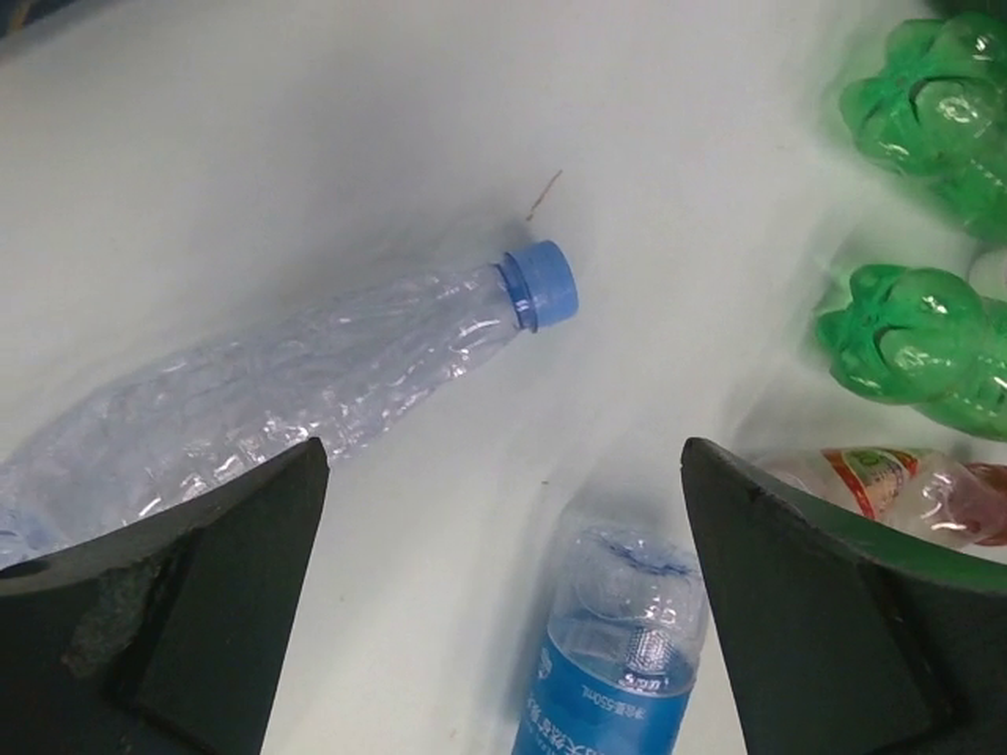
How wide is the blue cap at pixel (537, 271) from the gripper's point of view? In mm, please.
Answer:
Approximately 25 mm.
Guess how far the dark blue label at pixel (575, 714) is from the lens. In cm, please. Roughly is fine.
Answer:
The camera is 22 cm from the dark blue label at pixel (575, 714).
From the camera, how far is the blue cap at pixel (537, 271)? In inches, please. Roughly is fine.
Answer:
It's roughly 9 in from the lens.
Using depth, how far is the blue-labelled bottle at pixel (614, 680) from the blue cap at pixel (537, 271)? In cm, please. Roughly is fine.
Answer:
Straight line: 15 cm.
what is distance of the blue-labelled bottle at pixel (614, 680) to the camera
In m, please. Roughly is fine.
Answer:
The camera is 0.23 m from the blue-labelled bottle at pixel (614, 680).
